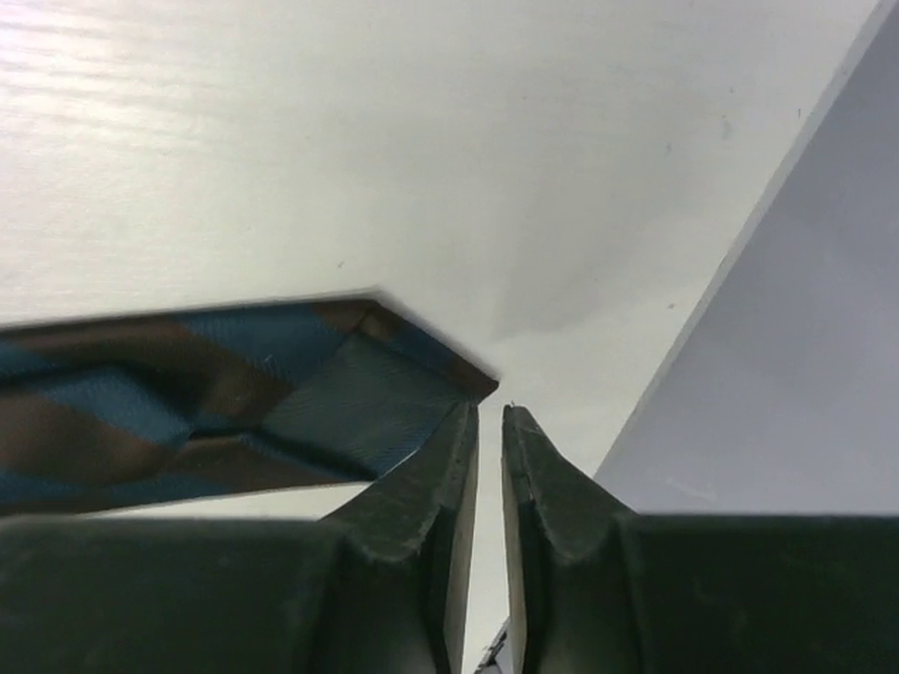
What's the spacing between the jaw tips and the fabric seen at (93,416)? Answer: 89 millimetres
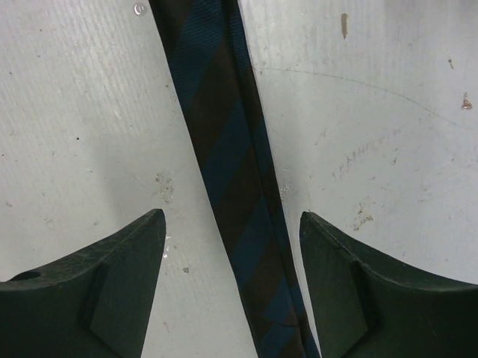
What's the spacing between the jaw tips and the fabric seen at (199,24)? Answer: 102 millimetres
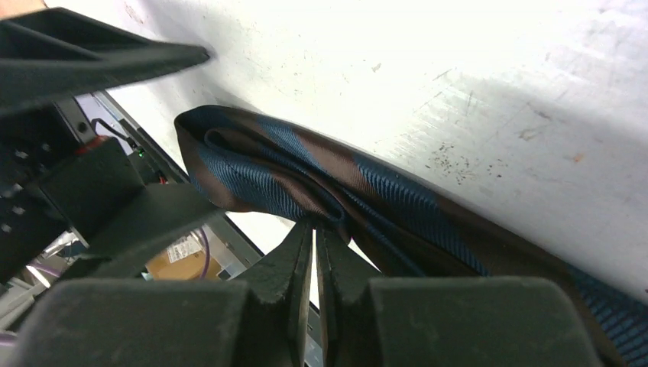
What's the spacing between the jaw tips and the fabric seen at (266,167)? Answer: 34 millimetres
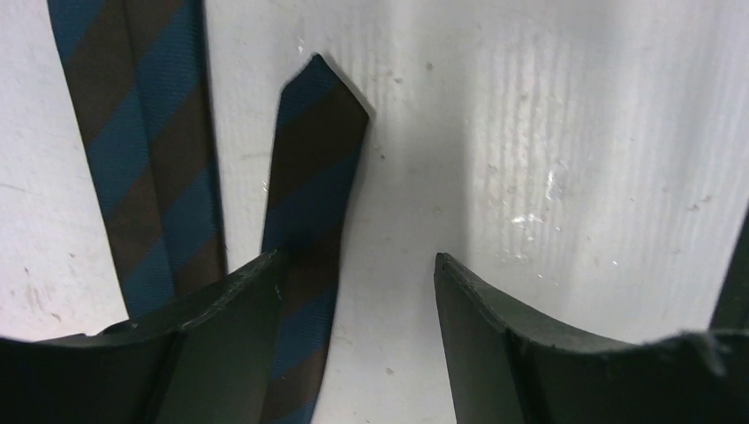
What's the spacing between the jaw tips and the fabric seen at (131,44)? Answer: 114 millimetres
